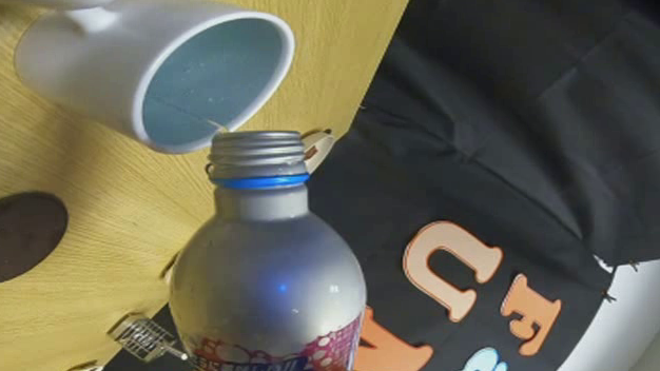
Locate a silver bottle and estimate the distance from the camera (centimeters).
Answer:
[268,284], 8.3 centimeters

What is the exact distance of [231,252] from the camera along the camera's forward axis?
8.7cm

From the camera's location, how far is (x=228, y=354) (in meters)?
0.083

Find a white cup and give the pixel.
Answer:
(153, 65)

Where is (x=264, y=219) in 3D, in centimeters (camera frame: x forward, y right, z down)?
(9.2, -1.8, 1.1)

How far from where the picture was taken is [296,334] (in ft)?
0.274

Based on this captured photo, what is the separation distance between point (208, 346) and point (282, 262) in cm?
3.7

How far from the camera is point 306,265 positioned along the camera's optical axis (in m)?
0.089

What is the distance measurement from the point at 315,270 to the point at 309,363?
0.033 metres

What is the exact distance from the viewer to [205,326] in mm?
83

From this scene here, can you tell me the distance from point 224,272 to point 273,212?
23mm

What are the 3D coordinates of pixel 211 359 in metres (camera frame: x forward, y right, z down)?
(0.085, -0.035, 0.060)

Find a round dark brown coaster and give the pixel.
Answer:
(10, 236)

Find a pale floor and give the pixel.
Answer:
[646,335]

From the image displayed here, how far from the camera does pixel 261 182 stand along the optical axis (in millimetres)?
90

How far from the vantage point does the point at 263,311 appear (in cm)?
8.1

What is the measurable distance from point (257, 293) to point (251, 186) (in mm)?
33

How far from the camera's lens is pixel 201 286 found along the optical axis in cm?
8.4
